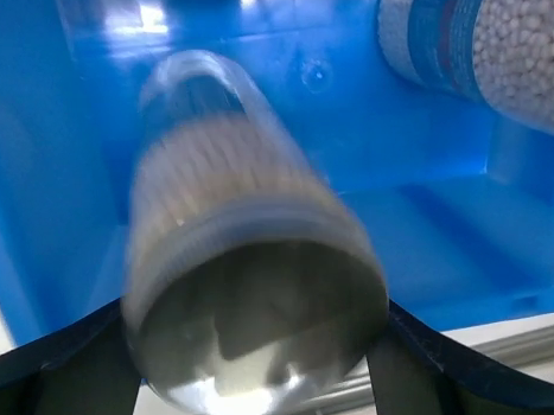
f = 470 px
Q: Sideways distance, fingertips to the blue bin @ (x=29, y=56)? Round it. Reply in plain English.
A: Centering the tool tip on the blue bin @ (x=29, y=56) calls for a sideways translation of 8 cm left.
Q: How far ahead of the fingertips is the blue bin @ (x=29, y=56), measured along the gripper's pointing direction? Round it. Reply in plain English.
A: Projected onto the approach axis, the distance from the fingertips to the blue bin @ (x=29, y=56) comes to 7 cm.
